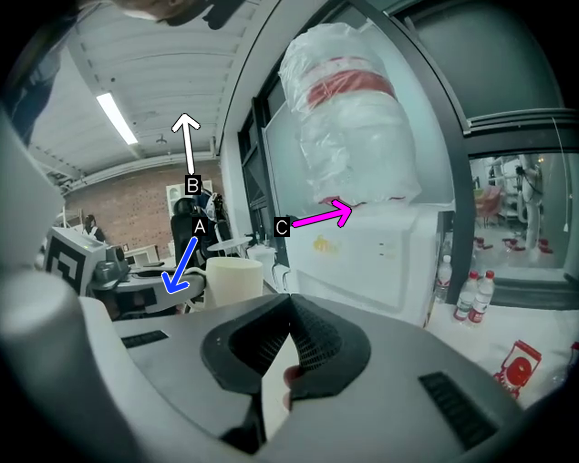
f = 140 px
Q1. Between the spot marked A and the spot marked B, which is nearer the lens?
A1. The spot marked A.

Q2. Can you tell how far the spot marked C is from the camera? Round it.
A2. ~10 inches.

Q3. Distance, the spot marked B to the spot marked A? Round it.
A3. ~123 inches.

